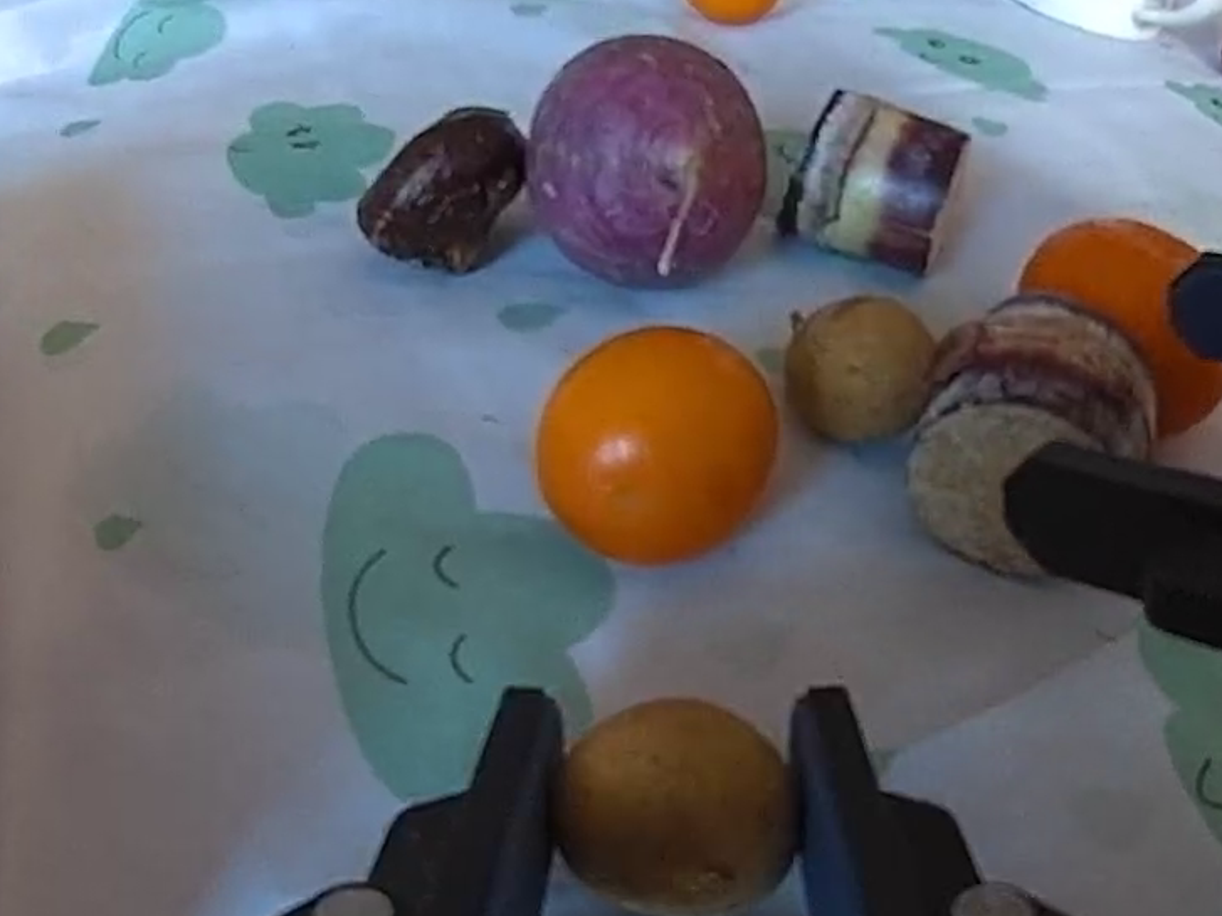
### Is the purple round fruit at (641, 148) small enough across to fit a 9 centimetres opening?
yes

### between the small brown fruit at (669, 800) and the purple round fruit at (641, 148) which is further from camera
purple round fruit

### Quick check: how far is the small brown fruit at (669, 800) from the purple round fruit at (641, 148) (cm)? Leave out the unit.
12.1

